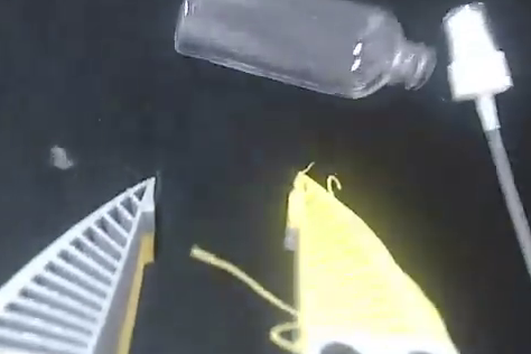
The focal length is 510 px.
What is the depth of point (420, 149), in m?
0.240
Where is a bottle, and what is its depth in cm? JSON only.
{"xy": [248, 20], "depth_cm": 21.0}
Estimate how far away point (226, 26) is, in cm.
21.0
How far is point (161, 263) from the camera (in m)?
0.226
